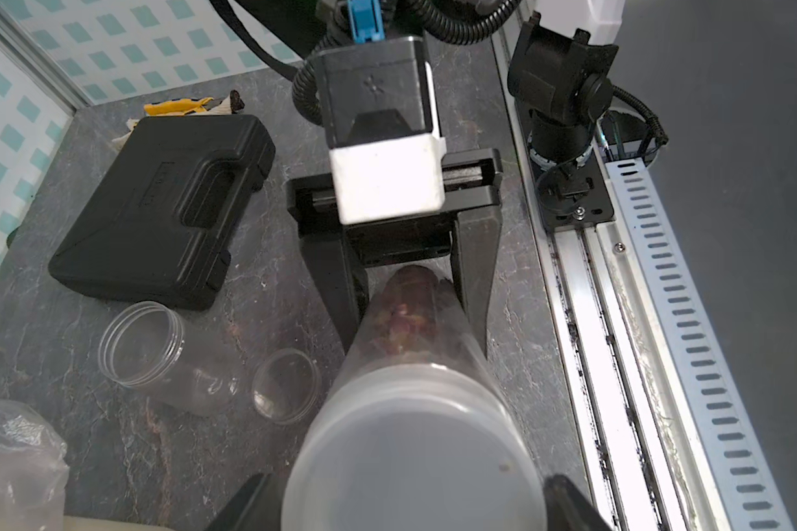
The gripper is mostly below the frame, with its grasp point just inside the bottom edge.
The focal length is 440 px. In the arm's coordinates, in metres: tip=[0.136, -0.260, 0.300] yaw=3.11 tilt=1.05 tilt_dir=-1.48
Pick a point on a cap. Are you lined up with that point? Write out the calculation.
Cap: pixel (414, 522)
Where the gripper would land if it went straight down: (406, 499)
Error right in the picture ~ 0.003 m
Error up in the picture ~ -0.004 m
Picture right, in the arm's axes = (cos(yaw), sin(yaw)) = (cos(3.11), sin(3.11)) = (-1.000, 0.032)
Picture up, in the arm's axes = (-sin(yaw), cos(yaw)) = (-0.032, -1.000)
Move = error right * picture right + error up * picture up = 0.003 * (-1.000, 0.032) + (-0.004) * (-0.032, -1.000) = (-0.003, 0.004) m
Target = tip + move = (0.136, -0.260) + (-0.003, 0.004) = (0.133, -0.256) m
Length of the move = sqrt((-0.003)**2 + 0.004**2) = 0.005 m
Lined up (within 0.02 m)? 0.005 < 0.02, so yes
